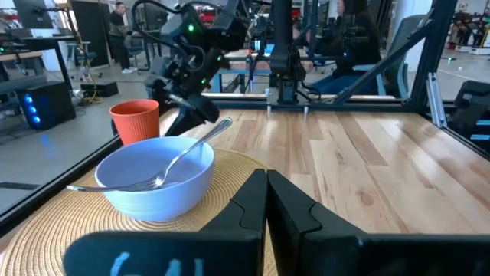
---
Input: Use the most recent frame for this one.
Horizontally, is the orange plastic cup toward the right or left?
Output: Left
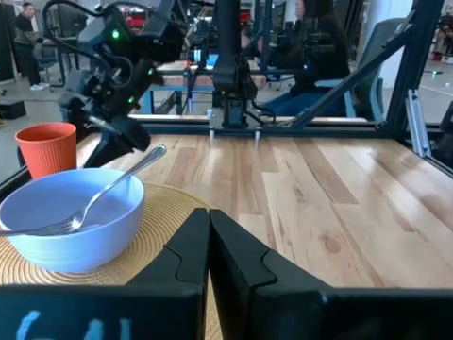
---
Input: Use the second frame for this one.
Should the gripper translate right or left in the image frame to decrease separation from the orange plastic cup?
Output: Left
